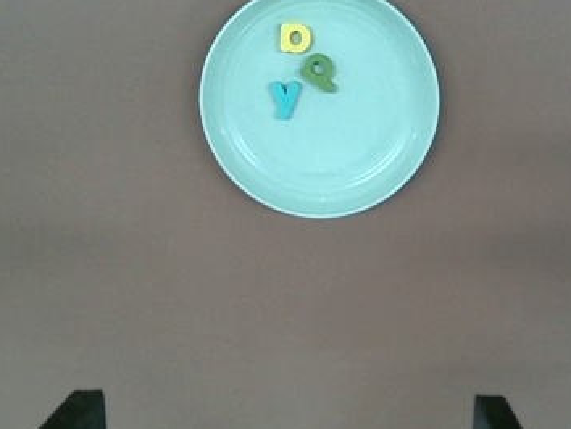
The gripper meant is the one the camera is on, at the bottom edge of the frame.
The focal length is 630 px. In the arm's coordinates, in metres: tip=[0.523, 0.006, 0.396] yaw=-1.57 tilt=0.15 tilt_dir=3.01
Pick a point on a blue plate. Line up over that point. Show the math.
Blue plate: at (308, 150)
Going straight down, the gripper lands at: (328, 129)
Error right in the image: about -0.017 m
Error up in the image: about -0.019 m
Image right, in the arm's axes = (cos(yaw), sin(yaw)) = (cos(-1.57), sin(-1.57)) = (0.001, -1.000)
Image up, in the arm's axes = (-sin(yaw), cos(yaw)) = (1.000, 0.001)
Move = error right * image right + error up * image up = -0.017 * (0.001, -1.000) + (-0.019) * (1.000, 0.001) = (-0.019, 0.017) m
Goal = tip + move = (0.523, 0.006) + (-0.019, 0.017) = (0.504, 0.023) m
Length of the move = sqrt((-0.019)^2 + 0.017^2) = 0.025 m
Already lined up (within 0.02 m)? 0.025 >= 0.02, so no
